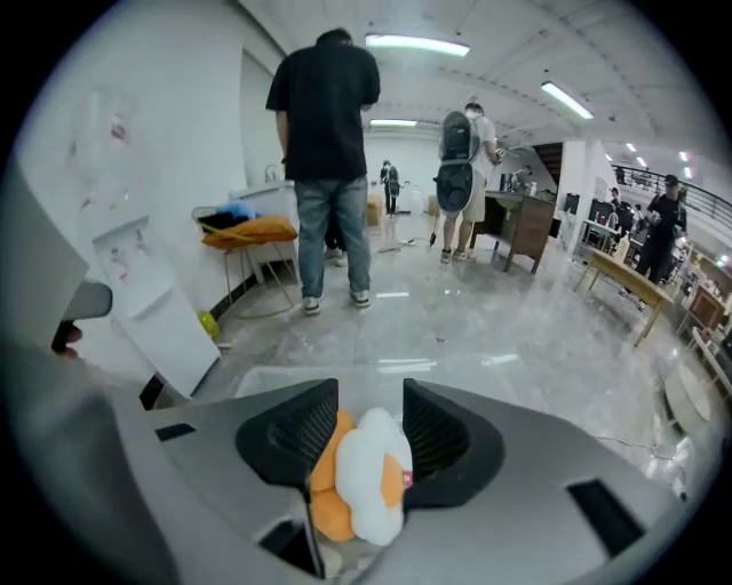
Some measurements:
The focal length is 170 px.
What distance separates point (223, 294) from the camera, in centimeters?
The depth of point (223, 294) is 110.9 cm.
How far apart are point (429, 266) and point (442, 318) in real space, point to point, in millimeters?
The actual distance between point (429, 266) and point (442, 318) is close to 811 mm.
